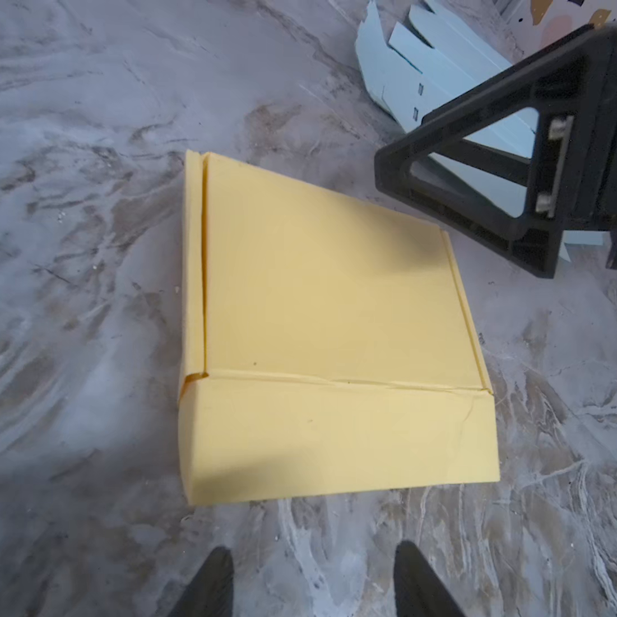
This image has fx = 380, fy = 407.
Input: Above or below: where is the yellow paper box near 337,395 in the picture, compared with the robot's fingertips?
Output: above
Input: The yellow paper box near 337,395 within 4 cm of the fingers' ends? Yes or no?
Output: no
